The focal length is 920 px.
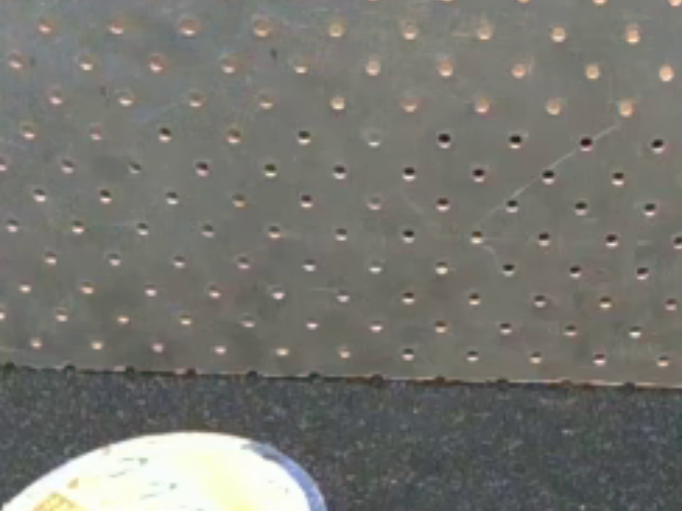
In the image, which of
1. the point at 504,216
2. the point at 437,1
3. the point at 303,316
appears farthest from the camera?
the point at 303,316

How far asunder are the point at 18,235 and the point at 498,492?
0.724 feet

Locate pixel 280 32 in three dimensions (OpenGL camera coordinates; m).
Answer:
(-0.021, 0.080, -0.335)

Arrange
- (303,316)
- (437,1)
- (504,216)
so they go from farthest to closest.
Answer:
1. (303,316)
2. (504,216)
3. (437,1)

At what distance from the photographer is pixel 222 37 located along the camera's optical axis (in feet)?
1.11

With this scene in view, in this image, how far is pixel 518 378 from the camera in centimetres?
38.0

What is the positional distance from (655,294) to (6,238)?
0.27m

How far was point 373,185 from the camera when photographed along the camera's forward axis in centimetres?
35.7

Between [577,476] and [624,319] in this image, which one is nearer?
[577,476]

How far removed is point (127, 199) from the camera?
37.5 cm

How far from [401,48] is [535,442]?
155 millimetres

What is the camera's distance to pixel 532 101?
1.091 feet

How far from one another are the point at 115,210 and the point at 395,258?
11.4 cm

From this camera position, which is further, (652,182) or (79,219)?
(79,219)

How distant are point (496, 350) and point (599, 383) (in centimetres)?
4.6

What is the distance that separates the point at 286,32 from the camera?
334mm

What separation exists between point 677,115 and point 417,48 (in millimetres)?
98

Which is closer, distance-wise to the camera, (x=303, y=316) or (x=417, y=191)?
(x=417, y=191)

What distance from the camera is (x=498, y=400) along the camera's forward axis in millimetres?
365

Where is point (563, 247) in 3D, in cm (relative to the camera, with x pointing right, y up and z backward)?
(8.8, 0.3, -35.6)

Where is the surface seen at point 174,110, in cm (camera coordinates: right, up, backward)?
(-6.1, 5.4, -35.4)

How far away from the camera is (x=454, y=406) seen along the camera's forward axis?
0.36 meters

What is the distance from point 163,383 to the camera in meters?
0.37
